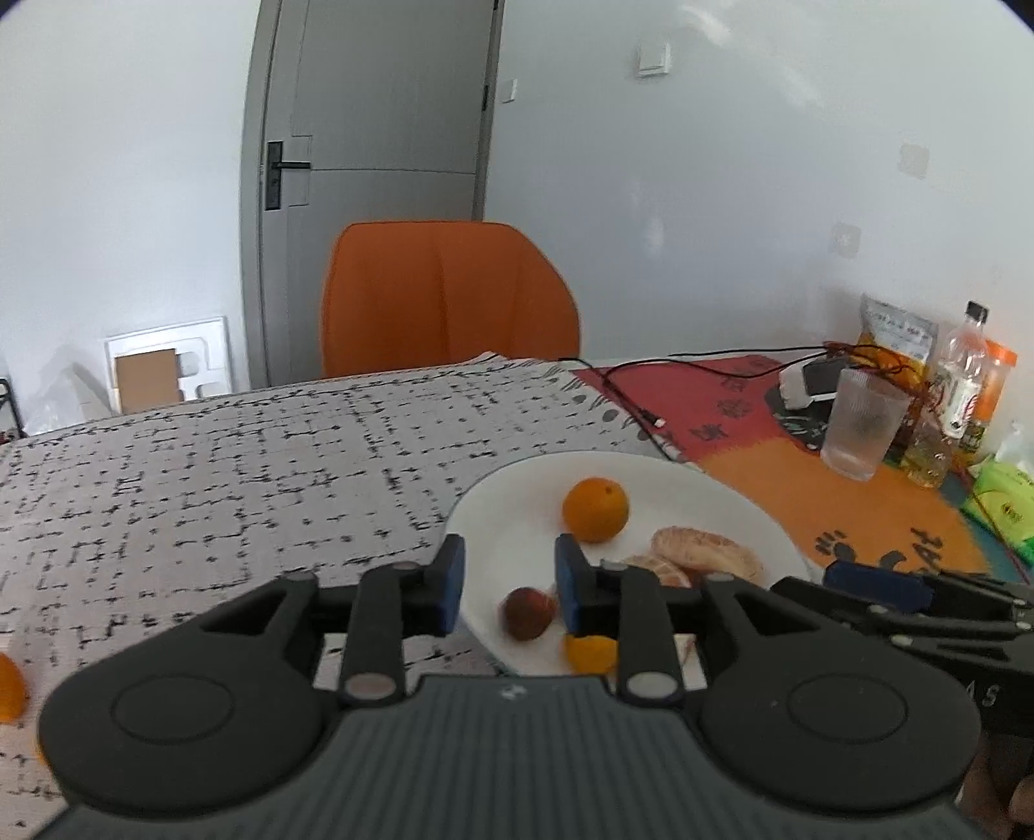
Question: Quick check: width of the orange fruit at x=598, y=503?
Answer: Roughly 41 mm

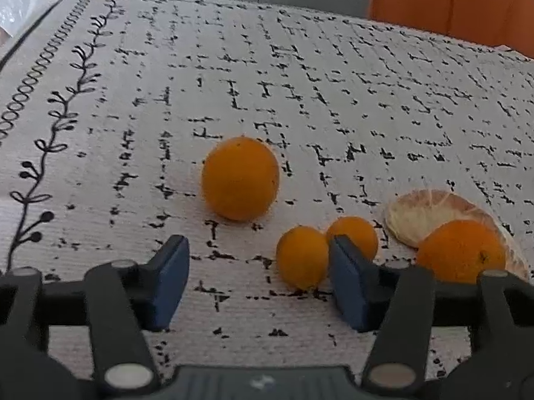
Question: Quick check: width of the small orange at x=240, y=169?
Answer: Roughly 36 mm

